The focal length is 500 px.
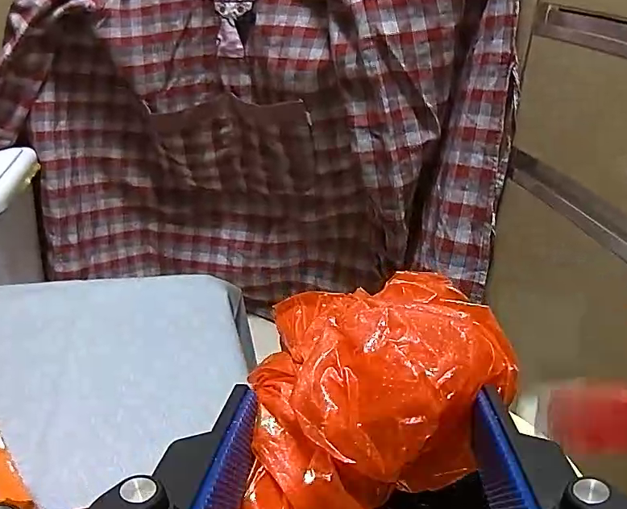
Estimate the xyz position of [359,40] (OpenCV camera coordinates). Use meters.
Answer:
(0.049, -0.252, 0.546)

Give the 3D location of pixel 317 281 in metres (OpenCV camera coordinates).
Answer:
(0.008, 0.048, 0.880)

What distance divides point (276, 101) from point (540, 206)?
1.302 ft

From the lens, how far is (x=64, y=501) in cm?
25.5

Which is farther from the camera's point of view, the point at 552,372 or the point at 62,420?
the point at 552,372

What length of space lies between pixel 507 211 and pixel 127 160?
0.625 m

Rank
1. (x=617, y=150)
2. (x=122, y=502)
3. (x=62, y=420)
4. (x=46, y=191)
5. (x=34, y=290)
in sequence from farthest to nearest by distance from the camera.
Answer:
1. (x=46, y=191)
2. (x=34, y=290)
3. (x=617, y=150)
4. (x=62, y=420)
5. (x=122, y=502)

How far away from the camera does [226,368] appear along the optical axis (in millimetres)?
382

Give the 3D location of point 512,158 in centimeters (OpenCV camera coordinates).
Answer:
(22.9, -11.4, 53.8)

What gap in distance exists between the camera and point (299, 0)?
0.635 metres

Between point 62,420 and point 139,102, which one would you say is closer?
point 62,420

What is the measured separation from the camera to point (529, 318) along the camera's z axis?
522mm

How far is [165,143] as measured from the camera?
776mm

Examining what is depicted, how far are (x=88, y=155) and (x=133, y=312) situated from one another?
471mm

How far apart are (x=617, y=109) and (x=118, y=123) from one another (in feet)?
2.417

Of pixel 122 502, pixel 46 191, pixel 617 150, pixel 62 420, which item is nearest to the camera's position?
pixel 122 502

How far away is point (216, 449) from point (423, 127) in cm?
56.1

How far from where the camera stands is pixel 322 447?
0.351 feet

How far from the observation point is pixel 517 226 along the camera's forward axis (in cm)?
53.5

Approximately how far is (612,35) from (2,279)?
0.794 metres

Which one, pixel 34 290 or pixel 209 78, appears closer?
pixel 34 290

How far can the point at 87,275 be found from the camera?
82.7 cm

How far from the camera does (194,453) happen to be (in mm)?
89
